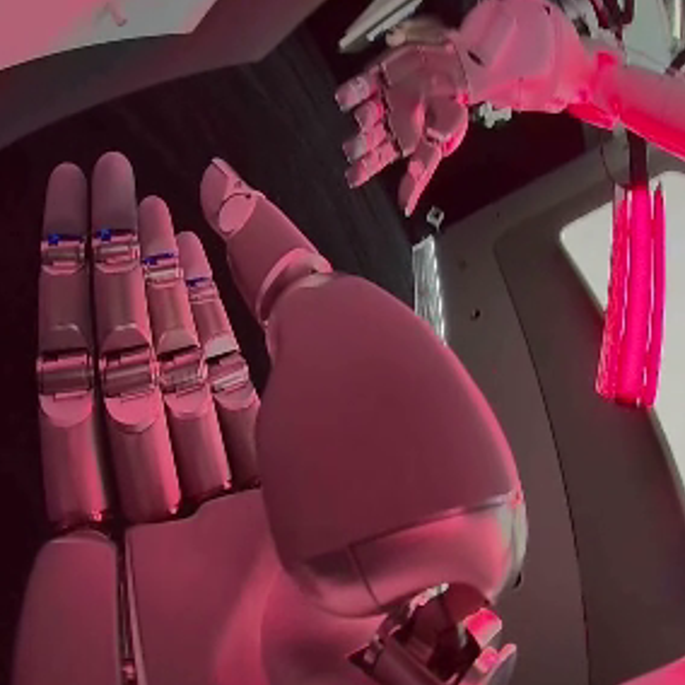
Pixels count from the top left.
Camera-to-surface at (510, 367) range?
~175cm.
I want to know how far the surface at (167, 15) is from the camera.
~22cm.
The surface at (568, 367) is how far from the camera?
~153cm.
